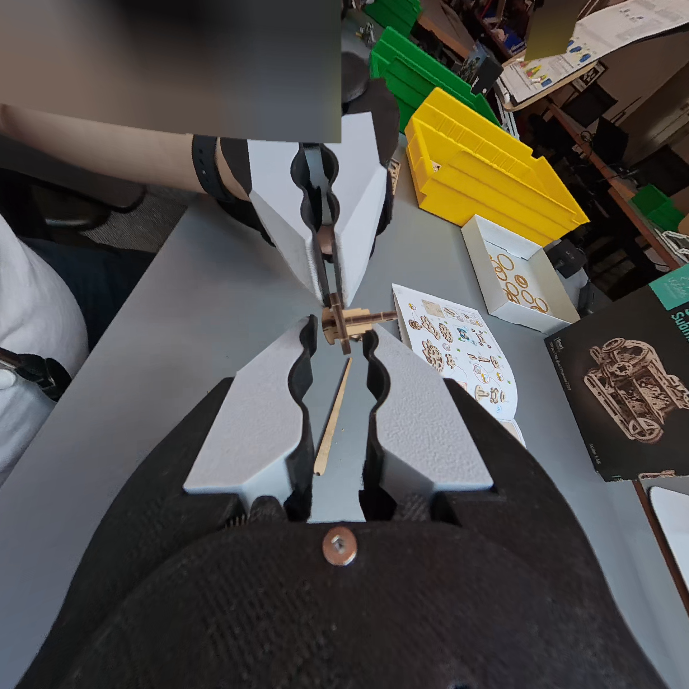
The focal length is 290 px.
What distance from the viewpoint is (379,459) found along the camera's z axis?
0.071 m

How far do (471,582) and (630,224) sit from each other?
2531 millimetres

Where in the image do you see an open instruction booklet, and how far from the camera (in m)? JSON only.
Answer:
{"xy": [458, 350], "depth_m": 0.318}

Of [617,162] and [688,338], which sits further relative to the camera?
[617,162]

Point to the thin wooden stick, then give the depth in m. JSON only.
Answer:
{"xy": [333, 414], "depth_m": 0.233}

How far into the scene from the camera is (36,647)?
0.125 meters

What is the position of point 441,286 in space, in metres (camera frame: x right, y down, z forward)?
(0.132, -0.079, 0.394)

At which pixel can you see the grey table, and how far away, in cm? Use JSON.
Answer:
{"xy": [179, 335], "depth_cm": 21.5}

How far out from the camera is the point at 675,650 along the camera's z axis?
268 mm

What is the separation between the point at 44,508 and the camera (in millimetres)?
145

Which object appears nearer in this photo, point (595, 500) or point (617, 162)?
point (595, 500)

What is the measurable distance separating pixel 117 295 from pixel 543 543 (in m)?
0.426

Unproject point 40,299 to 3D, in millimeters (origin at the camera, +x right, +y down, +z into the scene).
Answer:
(-223, -33, 212)

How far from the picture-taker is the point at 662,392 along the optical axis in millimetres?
305

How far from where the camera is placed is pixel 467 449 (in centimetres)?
7.1

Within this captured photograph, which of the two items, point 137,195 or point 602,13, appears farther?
point 602,13

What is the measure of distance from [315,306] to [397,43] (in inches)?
29.87

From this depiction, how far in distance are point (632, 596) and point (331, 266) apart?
44.0 cm

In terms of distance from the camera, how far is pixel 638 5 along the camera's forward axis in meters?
0.847

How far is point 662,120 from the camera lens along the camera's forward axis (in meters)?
4.752

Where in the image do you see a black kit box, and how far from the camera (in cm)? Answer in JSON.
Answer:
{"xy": [634, 380], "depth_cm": 32.9}
